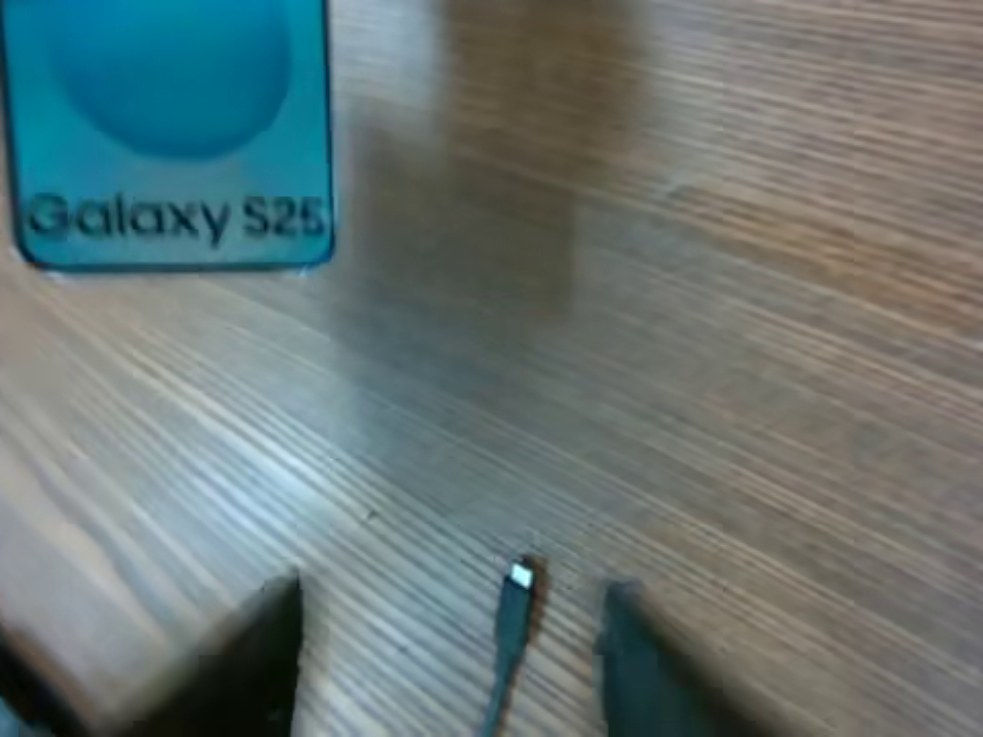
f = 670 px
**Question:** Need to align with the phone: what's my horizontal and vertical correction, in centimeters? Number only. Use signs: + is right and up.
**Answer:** [-6.4, 6.6]

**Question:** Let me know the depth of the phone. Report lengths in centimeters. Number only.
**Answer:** 14.6

